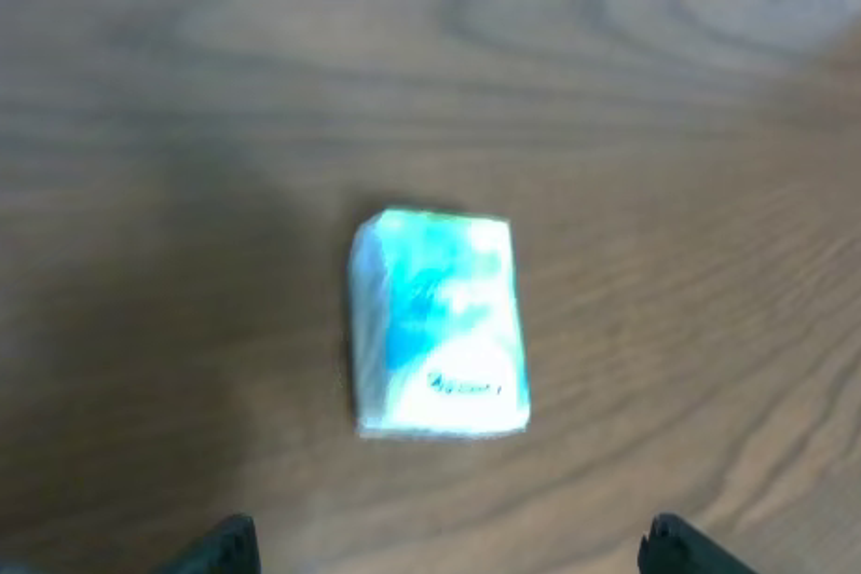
open gripper how much for the packet? Round it. Write numbers in words. Answer: Six centimetres
So how far away from us is the packet in this picture? Round it. Write numbers in words. Answer: Eighteen centimetres
